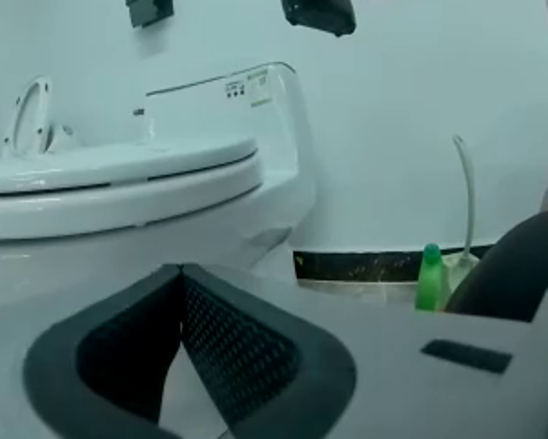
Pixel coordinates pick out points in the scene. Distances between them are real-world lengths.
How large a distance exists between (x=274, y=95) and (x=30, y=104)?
3.352 feet

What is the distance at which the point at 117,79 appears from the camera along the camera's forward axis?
0.959m

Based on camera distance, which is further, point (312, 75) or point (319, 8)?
point (312, 75)

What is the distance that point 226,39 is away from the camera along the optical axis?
806 millimetres

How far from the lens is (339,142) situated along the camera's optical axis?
826 millimetres

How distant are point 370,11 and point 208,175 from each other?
80.4 centimetres

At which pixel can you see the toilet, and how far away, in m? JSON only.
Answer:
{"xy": [104, 195], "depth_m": 0.155}

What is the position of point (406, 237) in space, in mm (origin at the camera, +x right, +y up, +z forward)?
(391, -66, 858)

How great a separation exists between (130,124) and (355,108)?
34.80 inches

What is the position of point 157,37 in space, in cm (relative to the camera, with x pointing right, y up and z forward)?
(-43.4, 72.1, 86.1)

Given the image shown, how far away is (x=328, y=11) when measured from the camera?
0.216m

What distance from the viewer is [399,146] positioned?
789 millimetres

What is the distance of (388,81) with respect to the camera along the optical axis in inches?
29.23

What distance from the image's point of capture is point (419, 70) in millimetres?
714

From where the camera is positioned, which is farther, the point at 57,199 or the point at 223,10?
the point at 223,10

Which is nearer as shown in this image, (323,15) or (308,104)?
(323,15)

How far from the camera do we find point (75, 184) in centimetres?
14.3

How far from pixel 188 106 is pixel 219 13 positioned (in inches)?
19.89
